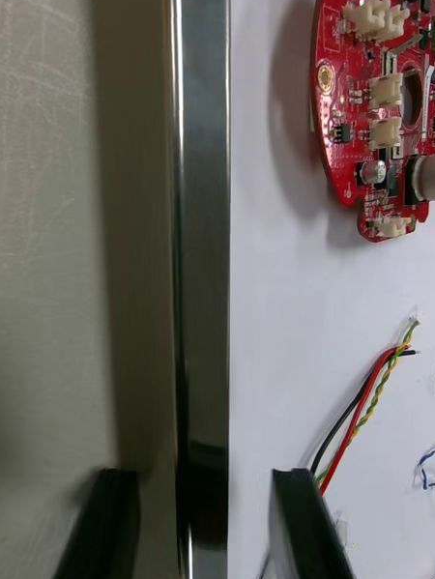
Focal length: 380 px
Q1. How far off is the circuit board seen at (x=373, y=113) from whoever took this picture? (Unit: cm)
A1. approx. 11.5 centimeters

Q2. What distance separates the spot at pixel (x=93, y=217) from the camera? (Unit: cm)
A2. approx. 9.0 centimeters

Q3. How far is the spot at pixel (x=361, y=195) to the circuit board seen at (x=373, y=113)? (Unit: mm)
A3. approx. 24 millimeters

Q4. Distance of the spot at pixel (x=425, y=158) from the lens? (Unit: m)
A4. approx. 0.136 meters

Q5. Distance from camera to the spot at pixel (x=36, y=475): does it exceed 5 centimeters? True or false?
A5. true

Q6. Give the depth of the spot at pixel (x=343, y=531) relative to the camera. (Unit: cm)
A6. approx. 16.8 centimeters

